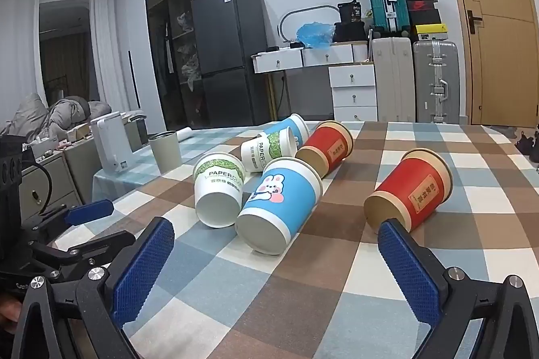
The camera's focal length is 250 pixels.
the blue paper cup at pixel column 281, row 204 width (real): 5.8 centimeters
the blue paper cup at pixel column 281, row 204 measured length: 10.3 centimeters
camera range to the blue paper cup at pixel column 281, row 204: 22.0 centimeters
